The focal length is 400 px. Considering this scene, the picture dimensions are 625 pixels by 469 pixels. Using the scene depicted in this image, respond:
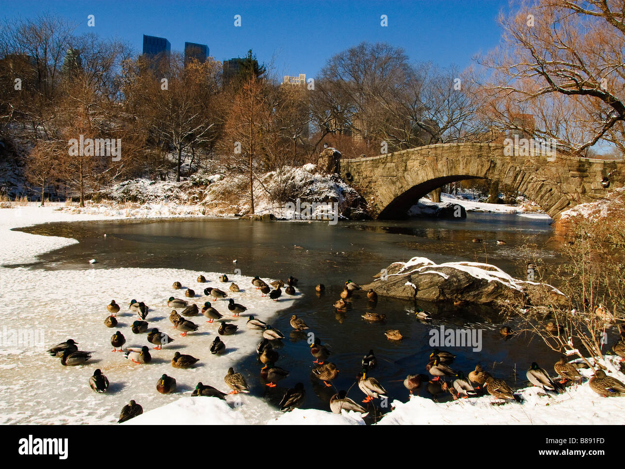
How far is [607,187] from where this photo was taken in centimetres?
1664

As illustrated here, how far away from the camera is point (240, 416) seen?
14.2ft

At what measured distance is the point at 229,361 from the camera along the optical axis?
240 inches

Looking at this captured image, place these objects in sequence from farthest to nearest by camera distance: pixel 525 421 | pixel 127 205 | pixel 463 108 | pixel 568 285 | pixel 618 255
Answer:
1. pixel 463 108
2. pixel 127 205
3. pixel 618 255
4. pixel 568 285
5. pixel 525 421

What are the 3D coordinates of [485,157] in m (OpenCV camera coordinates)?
(9.03, -4.02, 20.93)

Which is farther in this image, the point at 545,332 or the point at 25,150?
the point at 25,150

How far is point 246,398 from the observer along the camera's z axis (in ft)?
16.5

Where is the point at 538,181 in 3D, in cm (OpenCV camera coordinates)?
(1073, -249, 1898)

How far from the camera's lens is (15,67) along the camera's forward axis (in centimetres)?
4068

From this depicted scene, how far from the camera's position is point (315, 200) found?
30360 mm

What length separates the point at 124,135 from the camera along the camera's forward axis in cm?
3555

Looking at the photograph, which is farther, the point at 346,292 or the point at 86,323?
the point at 346,292

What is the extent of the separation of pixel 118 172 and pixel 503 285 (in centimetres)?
3371

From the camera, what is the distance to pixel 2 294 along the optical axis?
27.5 feet

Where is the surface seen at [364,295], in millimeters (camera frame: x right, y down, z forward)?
(1281, 1493, 9753)

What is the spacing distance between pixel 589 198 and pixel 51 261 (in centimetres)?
2072

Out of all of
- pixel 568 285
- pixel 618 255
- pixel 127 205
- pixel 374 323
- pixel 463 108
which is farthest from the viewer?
pixel 463 108

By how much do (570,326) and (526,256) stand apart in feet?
24.2

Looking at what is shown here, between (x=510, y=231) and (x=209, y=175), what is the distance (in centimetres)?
2627

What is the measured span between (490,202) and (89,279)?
5125 cm

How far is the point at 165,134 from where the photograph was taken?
41.4 m

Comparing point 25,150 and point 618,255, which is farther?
point 25,150
